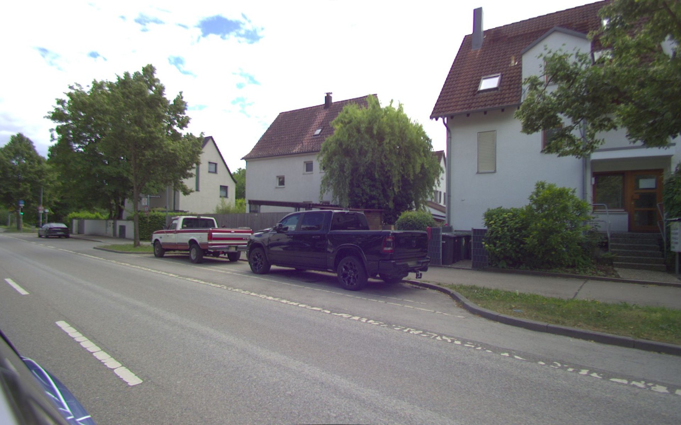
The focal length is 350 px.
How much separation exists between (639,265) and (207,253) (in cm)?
1423

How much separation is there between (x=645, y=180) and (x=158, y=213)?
36312mm

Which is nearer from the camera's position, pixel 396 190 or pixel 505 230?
pixel 505 230

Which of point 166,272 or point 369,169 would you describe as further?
point 369,169

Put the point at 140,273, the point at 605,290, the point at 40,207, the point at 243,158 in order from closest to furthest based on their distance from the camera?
the point at 605,290 < the point at 140,273 < the point at 243,158 < the point at 40,207

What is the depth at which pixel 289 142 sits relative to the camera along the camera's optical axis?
26.6 metres

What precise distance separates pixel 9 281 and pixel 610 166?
18.4 meters

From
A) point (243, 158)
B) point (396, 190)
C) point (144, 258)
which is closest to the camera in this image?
point (144, 258)

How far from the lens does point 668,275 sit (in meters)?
9.18

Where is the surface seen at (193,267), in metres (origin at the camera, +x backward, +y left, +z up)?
(-12.57, 5.04, -1.94)

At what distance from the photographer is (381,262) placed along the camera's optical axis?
7.85 metres

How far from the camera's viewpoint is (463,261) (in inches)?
527

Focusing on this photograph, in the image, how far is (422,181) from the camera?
20657mm

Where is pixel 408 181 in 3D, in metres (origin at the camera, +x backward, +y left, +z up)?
(-19.85, -4.08, 1.61)

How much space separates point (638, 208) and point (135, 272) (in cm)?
1667

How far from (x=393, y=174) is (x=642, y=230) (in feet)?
32.2

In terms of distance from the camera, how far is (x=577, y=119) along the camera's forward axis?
5.93 meters

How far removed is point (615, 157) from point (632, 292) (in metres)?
6.01

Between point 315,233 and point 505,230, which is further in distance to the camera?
point 505,230

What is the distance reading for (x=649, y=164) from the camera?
11.9m

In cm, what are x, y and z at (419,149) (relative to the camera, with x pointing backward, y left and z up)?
(-1964, -467, 334)

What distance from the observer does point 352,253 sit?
28.9ft

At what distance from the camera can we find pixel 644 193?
536 inches
